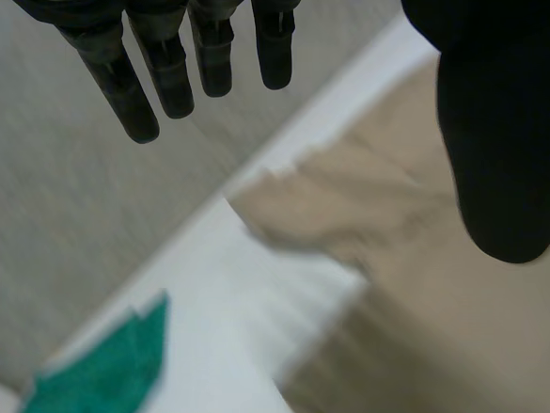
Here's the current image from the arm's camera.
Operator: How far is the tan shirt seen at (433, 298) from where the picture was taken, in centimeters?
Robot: ~27.4 cm
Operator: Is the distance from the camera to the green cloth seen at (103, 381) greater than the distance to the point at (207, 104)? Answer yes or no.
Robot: No
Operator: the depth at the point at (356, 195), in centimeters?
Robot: ~43.1 cm
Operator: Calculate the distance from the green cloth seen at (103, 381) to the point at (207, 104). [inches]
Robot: ~20.5 in
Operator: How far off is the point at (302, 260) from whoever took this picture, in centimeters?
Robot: ~40.6 cm
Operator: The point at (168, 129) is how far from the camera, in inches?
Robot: ~28.2 in
